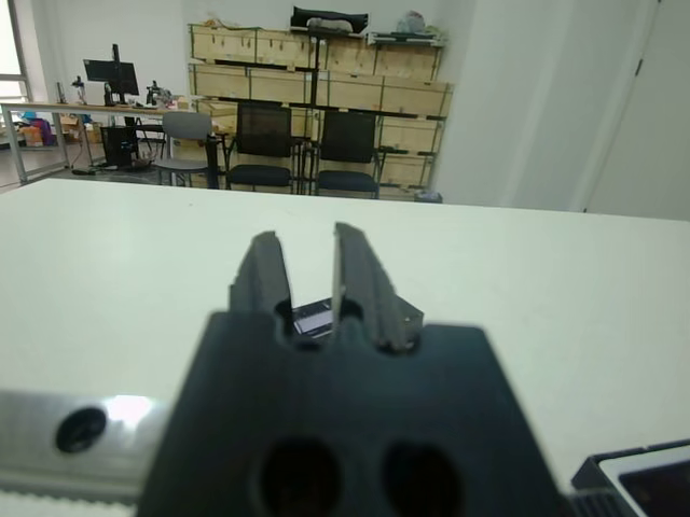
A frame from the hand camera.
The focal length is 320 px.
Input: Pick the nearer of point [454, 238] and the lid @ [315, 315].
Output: Going with the lid @ [315, 315].
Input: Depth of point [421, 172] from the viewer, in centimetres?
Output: It's about 274.8 centimetres away.
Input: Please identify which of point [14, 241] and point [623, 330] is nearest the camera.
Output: The closer one is point [623, 330].
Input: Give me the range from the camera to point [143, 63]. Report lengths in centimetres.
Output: That's 279.5 centimetres.
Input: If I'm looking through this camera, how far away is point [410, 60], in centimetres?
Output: Maybe 253.5 centimetres.
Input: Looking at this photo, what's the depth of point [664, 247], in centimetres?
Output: Roughly 50.6 centimetres.
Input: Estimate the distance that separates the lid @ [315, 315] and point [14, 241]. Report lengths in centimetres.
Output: Around 37.1 centimetres, point to point.
